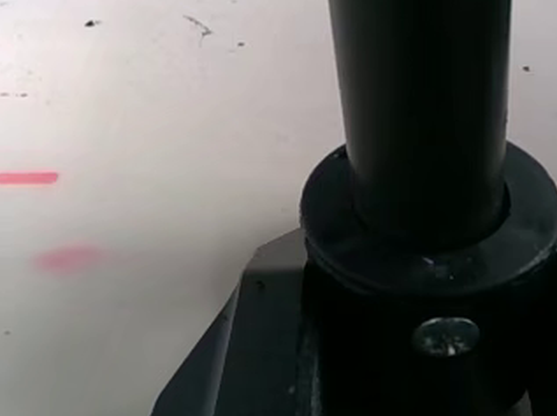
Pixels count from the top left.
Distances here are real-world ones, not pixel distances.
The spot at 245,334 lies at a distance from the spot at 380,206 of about 18 mm.
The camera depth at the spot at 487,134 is 64 mm.
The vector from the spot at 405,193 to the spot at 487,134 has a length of 10 mm.
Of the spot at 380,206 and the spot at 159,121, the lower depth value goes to the spot at 380,206.
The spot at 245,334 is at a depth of 67 mm.
